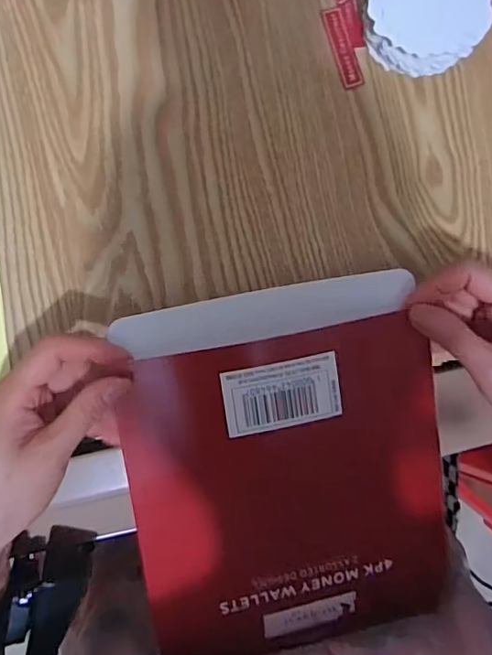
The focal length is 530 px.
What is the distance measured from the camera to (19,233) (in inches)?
12.88

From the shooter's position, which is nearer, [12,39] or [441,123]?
[12,39]

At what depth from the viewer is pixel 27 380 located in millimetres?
271

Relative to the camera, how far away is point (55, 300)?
1.078 ft

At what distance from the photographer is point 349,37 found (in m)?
0.353

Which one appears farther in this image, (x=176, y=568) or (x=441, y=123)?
(x=441, y=123)

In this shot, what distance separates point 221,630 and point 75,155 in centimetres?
30.7

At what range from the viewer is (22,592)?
0.304 metres

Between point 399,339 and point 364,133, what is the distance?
0.144 m

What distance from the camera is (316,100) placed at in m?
0.352

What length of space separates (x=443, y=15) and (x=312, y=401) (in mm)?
258

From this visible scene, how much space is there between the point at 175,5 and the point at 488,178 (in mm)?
244

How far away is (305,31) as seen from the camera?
1.147 ft

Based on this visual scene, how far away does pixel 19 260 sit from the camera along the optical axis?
1.073 feet

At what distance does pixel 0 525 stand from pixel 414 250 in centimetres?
29.3

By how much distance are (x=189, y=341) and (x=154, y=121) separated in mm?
152

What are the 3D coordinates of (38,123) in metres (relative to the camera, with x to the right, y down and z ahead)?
(-0.138, -0.135, 0.328)

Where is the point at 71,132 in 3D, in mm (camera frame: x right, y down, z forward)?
(-115, -130, 330)

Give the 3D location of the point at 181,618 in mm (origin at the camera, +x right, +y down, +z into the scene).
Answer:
(-38, 168, 322)

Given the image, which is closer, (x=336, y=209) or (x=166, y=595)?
(x=166, y=595)

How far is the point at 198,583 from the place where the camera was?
1.054 feet
